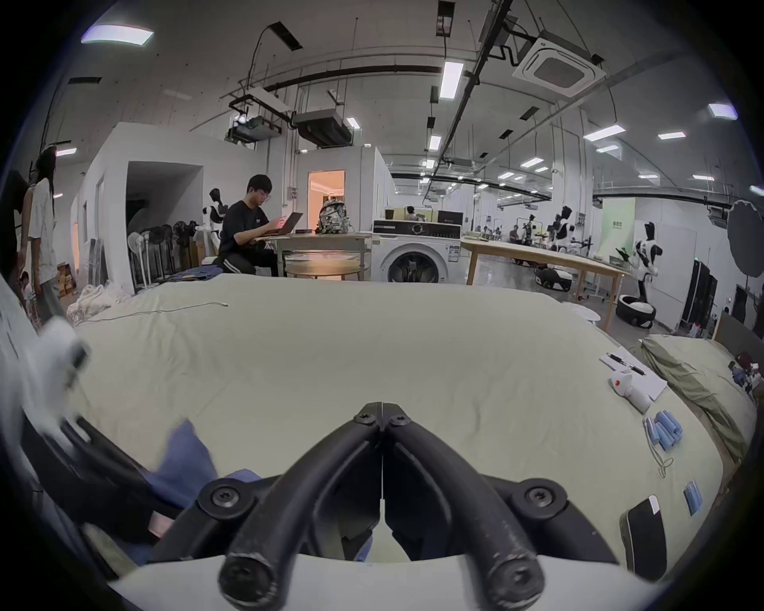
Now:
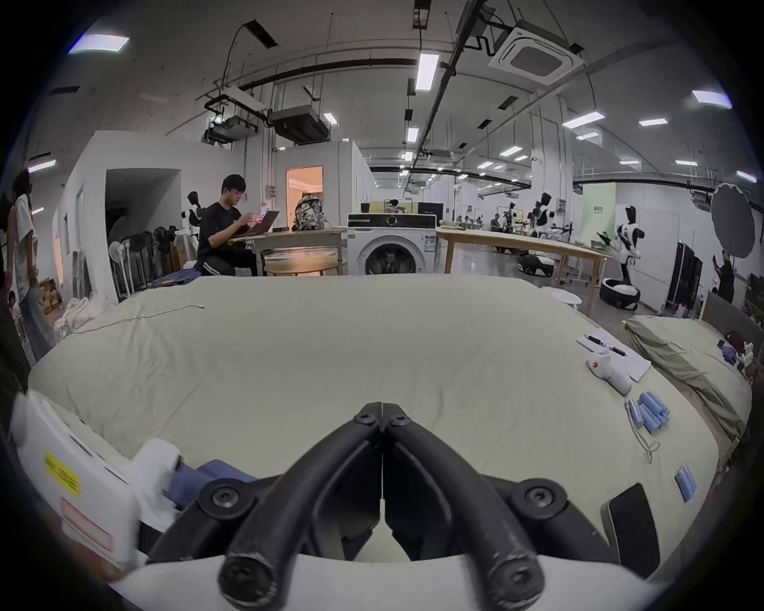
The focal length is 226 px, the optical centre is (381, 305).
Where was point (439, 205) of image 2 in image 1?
[459, 214]
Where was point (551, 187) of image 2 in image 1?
[571, 201]
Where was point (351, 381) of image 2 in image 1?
[388, 392]
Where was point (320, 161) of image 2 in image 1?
[343, 165]
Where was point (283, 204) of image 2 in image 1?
[304, 206]
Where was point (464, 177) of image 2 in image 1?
[485, 187]
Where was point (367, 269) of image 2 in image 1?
[390, 276]
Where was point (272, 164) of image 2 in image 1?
[294, 166]
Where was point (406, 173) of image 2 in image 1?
[426, 181]
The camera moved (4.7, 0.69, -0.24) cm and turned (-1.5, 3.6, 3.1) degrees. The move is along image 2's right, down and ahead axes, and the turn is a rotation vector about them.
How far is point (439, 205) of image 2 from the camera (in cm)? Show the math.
In image 1: (459, 214)
Lens distortion: too large to triangulate
Estimated depth ≈ 751.6 cm
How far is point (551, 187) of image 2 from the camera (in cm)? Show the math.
In image 1: (571, 201)
Lens distortion: too large to triangulate
Estimated depth ≈ 454.3 cm
